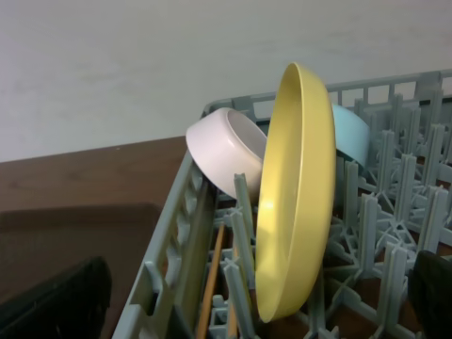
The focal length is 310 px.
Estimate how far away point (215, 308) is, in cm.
26.0
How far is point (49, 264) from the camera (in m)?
0.354
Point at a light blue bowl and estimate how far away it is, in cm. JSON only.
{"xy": [350, 126], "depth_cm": 33.2}
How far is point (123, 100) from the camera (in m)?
0.582
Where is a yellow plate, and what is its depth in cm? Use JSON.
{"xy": [300, 230], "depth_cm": 14.5}
